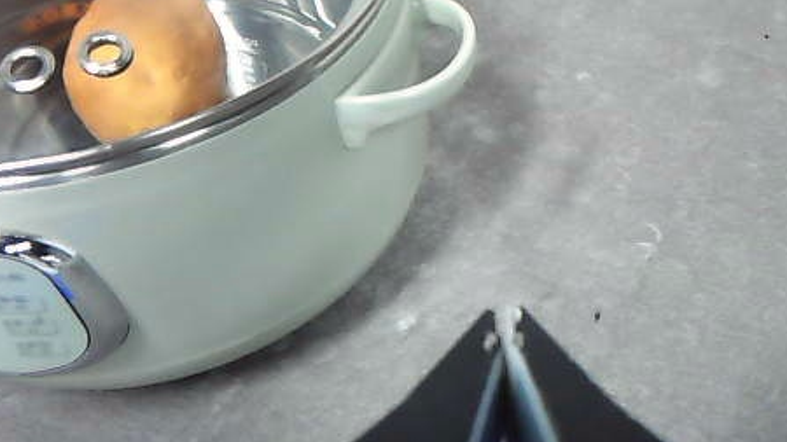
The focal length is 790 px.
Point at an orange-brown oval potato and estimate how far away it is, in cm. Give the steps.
Location: (174, 79)
Opposite edges: (64, 79), (217, 28)
Span in pixels = sqrt((217 - 64)^2 + (79 - 28)^2) = 161 px
Real span: about 6.5 cm
Depth = focal length * real span / span in pixels = 790 * 6.5 / 161 = 31.9 cm
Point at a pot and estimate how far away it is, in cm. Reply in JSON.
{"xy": [147, 257], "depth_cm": 25.7}
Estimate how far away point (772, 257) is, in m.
0.377
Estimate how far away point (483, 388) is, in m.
0.102
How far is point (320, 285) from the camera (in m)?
0.318
